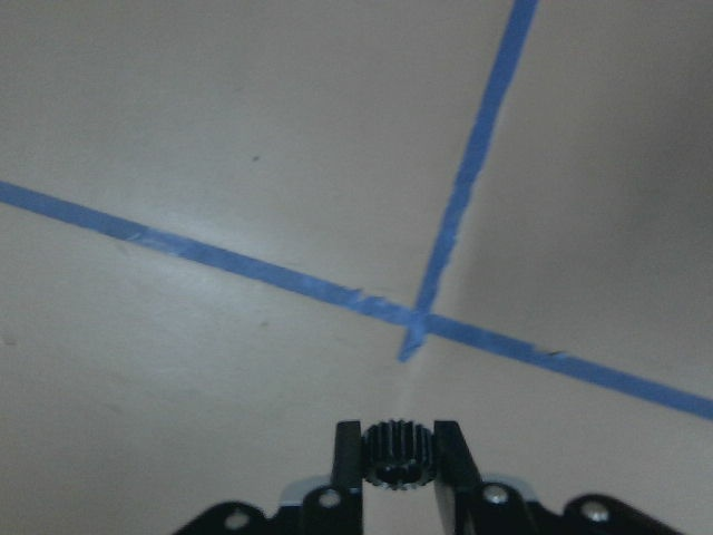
[INFO] point (392, 196) distance to camera: 0.236 m
[INFO] point (279, 112) to point (227, 225) straight line: 0.057 m
[INFO] distance from point (392, 196) to point (298, 85): 0.065 m
[INFO] point (80, 479) z-depth: 0.270 m
